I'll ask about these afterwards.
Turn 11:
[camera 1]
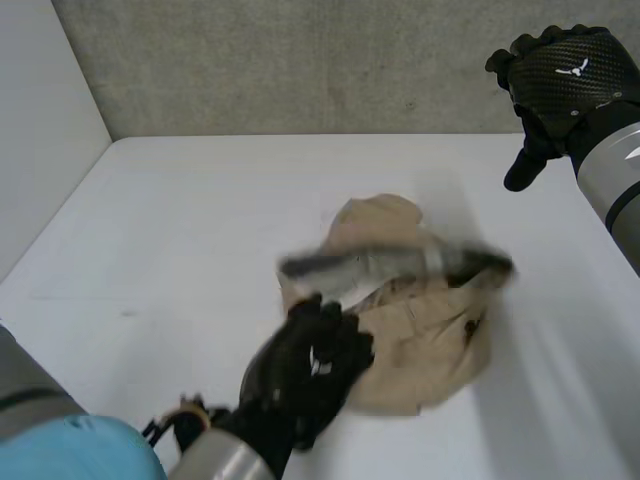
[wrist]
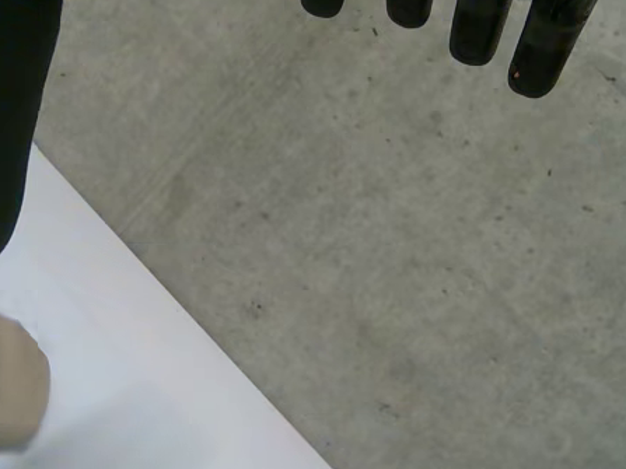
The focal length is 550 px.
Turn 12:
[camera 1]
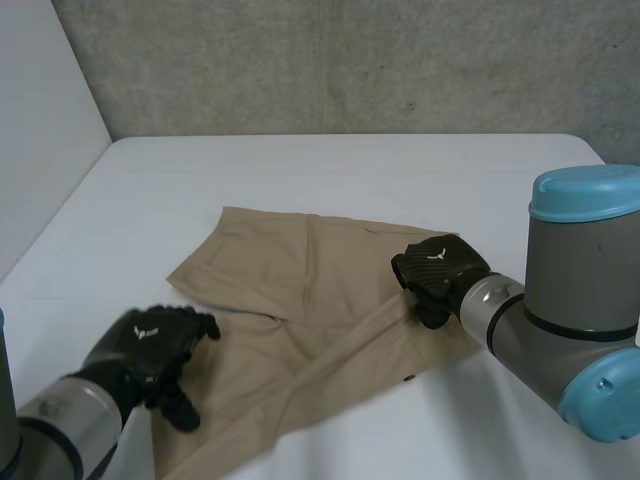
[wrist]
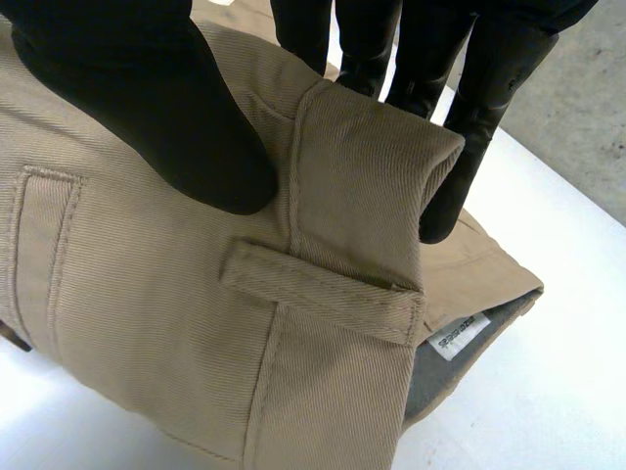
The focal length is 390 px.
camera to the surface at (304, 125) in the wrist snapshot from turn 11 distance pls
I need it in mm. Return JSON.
{"answer_mm": 685}

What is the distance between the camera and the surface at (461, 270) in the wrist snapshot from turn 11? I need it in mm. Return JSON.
{"answer_mm": 661}

